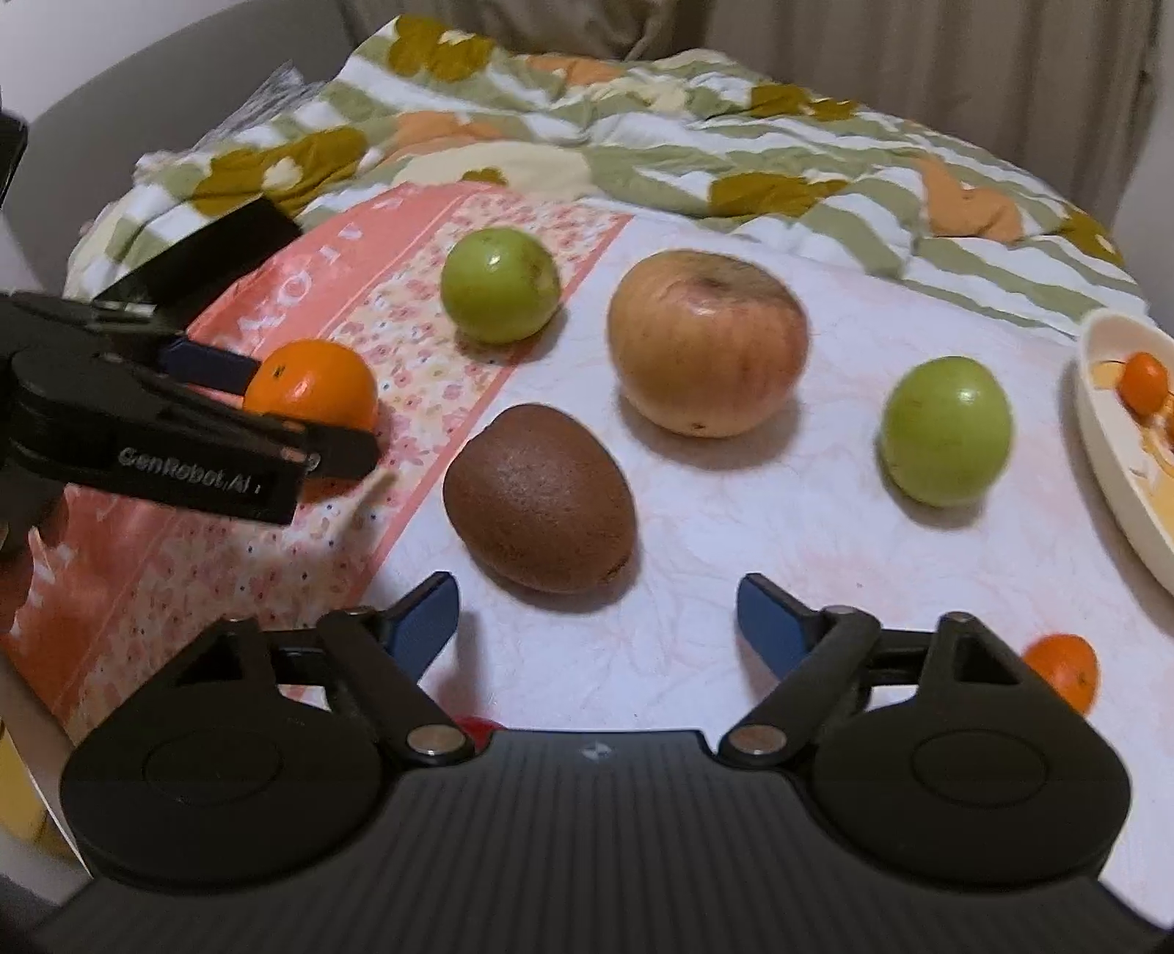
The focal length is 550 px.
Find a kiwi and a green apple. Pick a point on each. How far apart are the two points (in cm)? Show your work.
Kiwi: at (540, 505), depth ≈ 15.4 cm
Green apple: at (499, 279), depth ≈ 21.3 cm
Difference across the image ≈ 8.9 cm
Depth difference = 21.3 − 15.4 = 5.9 cm
Distance = √(difference across the image² + depth difference²) = √(8.9² + 5.9²) = 10.7 cm
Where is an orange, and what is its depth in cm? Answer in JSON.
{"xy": [312, 379], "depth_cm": 18.1}
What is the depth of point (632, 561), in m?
0.180
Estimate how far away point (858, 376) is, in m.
0.223
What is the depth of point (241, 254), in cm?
63.9
